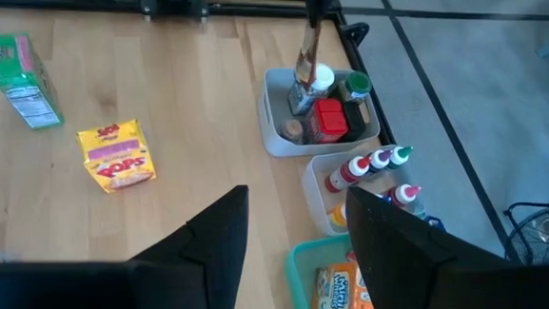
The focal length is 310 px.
To line the gripper up with the green box located at (x=22, y=79), it should move 30.6 centimetres left and 0.4 centimetres up.
The lateral move that lines the hand up with the yellow box located at (x=119, y=166) is 20.4 centimetres left.
Straight-line range from the fingertips to the bottle located at (x=345, y=176): 39.7 centimetres.
Along the camera's viewing axis, the green box located at (x=22, y=79) is 36.1 centimetres out.
